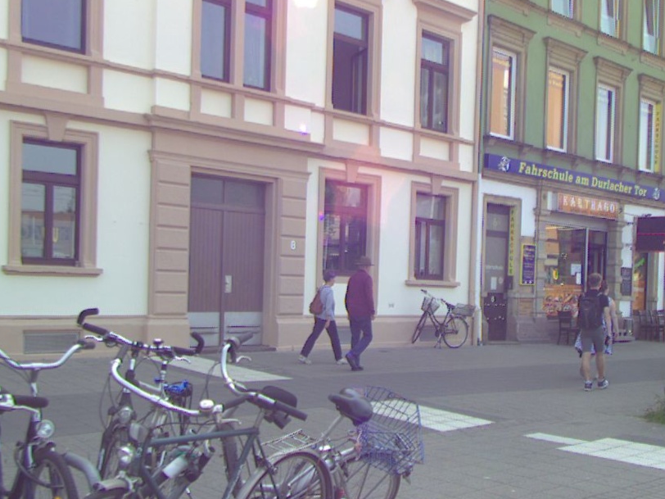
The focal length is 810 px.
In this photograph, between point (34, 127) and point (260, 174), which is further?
point (260, 174)

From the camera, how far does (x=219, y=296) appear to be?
589 inches

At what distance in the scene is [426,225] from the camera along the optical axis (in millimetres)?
18894

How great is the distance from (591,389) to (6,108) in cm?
960

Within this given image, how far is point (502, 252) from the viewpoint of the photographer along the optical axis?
20.6m

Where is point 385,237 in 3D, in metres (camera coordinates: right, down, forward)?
(1.14, -0.24, 17.50)

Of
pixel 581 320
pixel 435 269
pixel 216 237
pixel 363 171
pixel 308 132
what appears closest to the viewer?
pixel 581 320

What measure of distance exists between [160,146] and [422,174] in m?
6.59

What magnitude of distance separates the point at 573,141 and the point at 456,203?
5177 mm

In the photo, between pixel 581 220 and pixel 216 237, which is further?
pixel 581 220

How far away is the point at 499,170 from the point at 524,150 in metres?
1.22

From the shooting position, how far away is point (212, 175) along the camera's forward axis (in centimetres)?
1486

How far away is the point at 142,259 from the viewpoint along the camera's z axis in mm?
13784

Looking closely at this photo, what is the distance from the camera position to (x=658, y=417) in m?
8.79

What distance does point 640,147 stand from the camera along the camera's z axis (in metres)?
24.2

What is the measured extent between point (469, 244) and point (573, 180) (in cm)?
416

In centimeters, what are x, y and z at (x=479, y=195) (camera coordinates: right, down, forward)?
(349, -121, 1934)

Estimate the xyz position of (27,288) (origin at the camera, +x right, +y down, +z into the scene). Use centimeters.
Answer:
(-469, 58, 1251)

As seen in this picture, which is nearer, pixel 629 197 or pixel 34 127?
pixel 34 127

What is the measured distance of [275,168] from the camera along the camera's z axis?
50.5 feet

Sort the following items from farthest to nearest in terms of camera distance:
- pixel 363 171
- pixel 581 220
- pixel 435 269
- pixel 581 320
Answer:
1. pixel 581 220
2. pixel 435 269
3. pixel 363 171
4. pixel 581 320

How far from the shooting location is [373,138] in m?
17.2

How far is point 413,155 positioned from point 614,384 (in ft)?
23.6
